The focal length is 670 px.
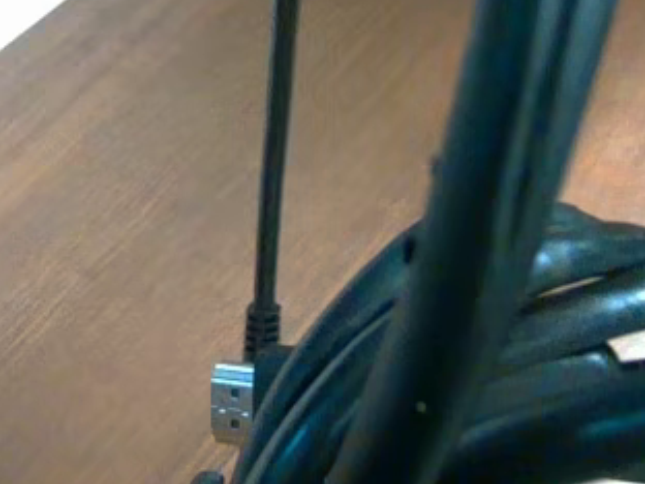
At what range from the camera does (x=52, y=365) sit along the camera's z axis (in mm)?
416

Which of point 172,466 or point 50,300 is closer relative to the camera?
point 172,466

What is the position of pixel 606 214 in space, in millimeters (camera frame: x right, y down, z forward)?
(198, -19, 485)

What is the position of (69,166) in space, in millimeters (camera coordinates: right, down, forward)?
(-199, -59, 518)

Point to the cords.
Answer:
(524,377)

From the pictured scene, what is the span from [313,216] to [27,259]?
20.6cm

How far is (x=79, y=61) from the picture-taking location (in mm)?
596

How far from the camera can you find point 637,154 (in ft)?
1.699

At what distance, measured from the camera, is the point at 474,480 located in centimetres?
7.4

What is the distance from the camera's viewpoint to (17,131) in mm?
543

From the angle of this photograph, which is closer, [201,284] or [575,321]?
[575,321]

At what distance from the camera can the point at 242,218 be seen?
0.486 metres

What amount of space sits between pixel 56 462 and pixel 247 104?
315 mm

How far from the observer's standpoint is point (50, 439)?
38.6 cm

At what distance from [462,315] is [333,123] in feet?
1.604

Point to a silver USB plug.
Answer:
(232, 400)

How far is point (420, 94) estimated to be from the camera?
56.1 centimetres

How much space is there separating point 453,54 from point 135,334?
358 millimetres

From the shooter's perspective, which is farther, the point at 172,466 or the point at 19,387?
the point at 19,387
